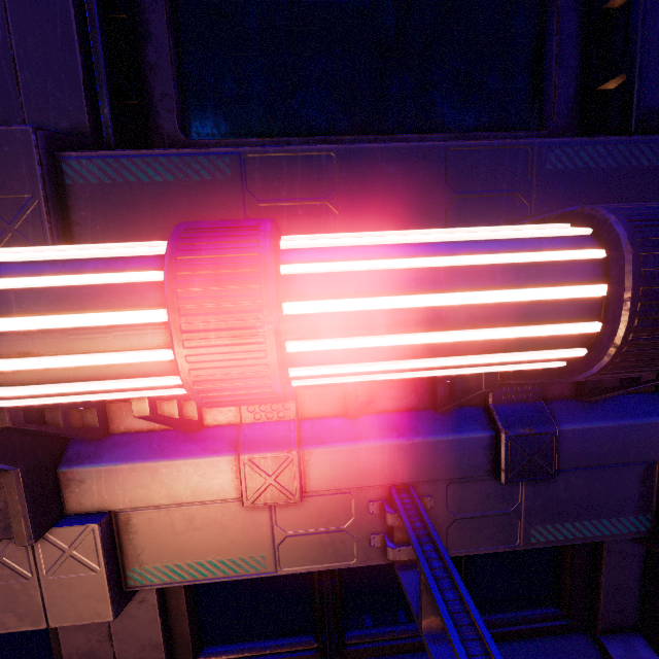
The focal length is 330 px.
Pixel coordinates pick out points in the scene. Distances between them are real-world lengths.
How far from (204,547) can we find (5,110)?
3393 millimetres

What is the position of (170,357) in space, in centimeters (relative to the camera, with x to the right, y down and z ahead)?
(-66, 12, 136)

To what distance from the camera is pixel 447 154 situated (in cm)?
214

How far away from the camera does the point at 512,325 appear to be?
4.77 ft

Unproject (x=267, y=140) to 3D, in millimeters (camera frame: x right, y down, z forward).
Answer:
(-482, -1463, 2551)

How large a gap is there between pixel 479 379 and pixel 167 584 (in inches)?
104

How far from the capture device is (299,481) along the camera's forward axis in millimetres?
2262

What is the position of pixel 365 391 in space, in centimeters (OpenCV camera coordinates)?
(19, 32, 172)

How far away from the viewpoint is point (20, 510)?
1.97m

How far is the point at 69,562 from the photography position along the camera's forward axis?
2.20m

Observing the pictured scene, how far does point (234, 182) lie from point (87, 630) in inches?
155

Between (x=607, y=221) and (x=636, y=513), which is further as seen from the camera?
(x=636, y=513)

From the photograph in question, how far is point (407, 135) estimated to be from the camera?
8.58 ft

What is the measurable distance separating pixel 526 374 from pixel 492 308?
34.0 inches

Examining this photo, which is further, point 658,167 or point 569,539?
point 569,539

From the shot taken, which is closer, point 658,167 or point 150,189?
point 150,189

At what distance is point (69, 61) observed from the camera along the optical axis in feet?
7.50

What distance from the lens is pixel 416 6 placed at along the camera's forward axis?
2.66 m

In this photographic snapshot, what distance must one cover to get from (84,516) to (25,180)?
85.1 inches

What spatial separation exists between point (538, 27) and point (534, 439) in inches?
131

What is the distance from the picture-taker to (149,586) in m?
2.41

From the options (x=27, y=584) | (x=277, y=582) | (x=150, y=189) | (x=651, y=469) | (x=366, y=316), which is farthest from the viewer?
(x=277, y=582)

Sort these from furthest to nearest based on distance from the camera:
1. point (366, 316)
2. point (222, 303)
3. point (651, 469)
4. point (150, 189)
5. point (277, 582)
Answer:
point (277, 582), point (651, 469), point (150, 189), point (366, 316), point (222, 303)
